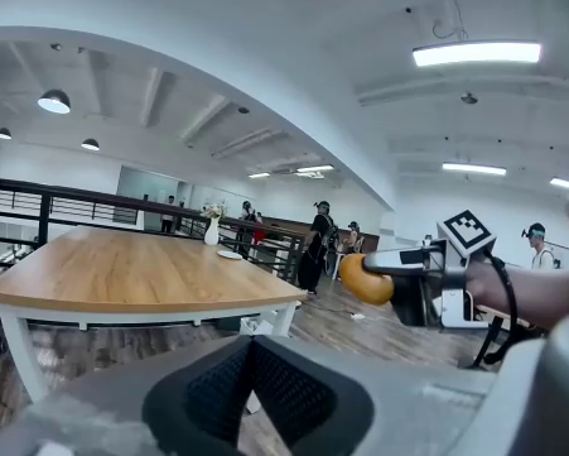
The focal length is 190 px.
Question: Camera distance of the spot at pixel <247, 318>? (Unit: feet) Tell me briefly.
Answer: Roughly 4.8 ft.

Question: Quick one: depth of the spot at pixel <394, 274>? (Unit: feet) Answer in a sentence.
Answer: The spot at pixel <394, 274> sits about 0.8 ft away.

Question: Answer this for the image: the spot at pixel <174, 148> closer to the camera than the spot at pixel <382, 145>?
Answer: No.

Question: What's the 3D distance the spot at pixel <382, 145> to the spot at pixel <174, 148>? (Unit: feet) Tell me briefly.
Answer: Somewhere around 20.1 ft.

Question: How far does the camera sit from the spot at pixel <188, 156>? (Unit: feet) Tell me briefly.
Answer: 19.4 ft, roughly.

Question: Nearer to camera: the spot at pixel <203, 336>, or the spot at pixel <394, 128>? Tell me briefly.
Answer: The spot at pixel <203, 336>.

Question: Distance of the spot at pixel <394, 274> relative to the spot at pixel <188, 156>? (Unit: feet) Answer in a sentence.
Answer: It comes to 23.4 ft.

